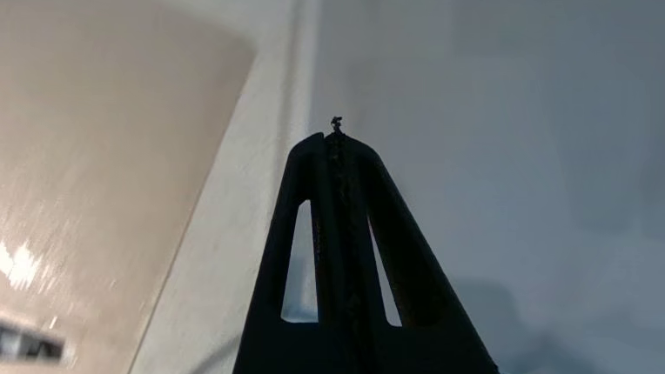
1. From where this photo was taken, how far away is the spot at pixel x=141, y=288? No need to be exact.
0.50m.
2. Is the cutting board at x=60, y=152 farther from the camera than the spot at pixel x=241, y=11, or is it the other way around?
The spot at pixel x=241, y=11.
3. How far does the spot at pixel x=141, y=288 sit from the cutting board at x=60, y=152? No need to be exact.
0.14m.
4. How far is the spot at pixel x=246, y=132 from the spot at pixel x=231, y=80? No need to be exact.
0.05m.
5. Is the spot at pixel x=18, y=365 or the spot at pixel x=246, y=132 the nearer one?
The spot at pixel x=18, y=365.
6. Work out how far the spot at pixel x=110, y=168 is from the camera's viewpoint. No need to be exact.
0.50m.
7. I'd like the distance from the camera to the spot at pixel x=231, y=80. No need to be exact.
0.55m.
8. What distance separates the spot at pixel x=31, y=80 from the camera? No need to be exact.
0.49m.
